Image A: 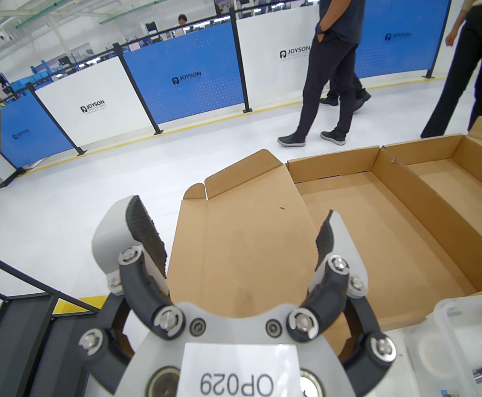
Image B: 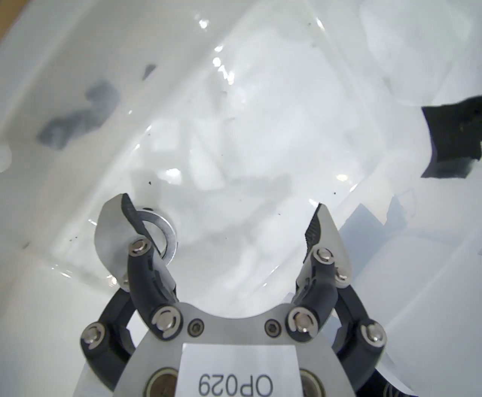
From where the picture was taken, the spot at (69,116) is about 0.3 ft away.
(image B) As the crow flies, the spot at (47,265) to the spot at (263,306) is 0.6 ft.
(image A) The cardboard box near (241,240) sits 1.1 ft from the camera.
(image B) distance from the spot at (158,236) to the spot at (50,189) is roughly 0.2 ft
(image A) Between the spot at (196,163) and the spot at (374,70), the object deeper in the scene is the spot at (374,70).
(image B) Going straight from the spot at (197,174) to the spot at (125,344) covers 0.3 ft.
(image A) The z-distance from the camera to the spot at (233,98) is 8.5 ft.
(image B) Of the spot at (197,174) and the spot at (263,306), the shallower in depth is the spot at (197,174).
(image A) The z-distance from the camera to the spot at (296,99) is 8.6 ft.
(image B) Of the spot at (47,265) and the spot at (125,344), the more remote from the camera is the spot at (47,265).
